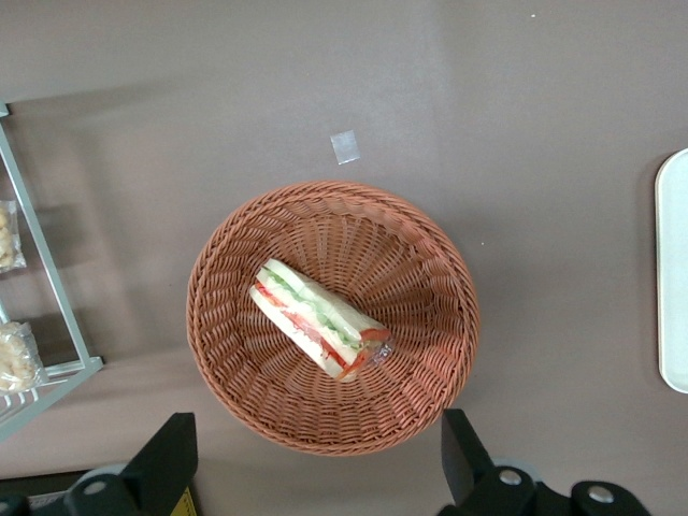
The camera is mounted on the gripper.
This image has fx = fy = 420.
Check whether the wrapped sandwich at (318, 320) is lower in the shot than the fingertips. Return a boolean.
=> False
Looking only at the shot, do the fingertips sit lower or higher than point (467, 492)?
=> Higher
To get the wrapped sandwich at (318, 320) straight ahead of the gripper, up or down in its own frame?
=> down
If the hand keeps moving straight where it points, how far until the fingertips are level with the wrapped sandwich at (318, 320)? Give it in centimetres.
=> 20.6
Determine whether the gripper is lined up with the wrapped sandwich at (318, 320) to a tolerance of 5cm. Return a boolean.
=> True
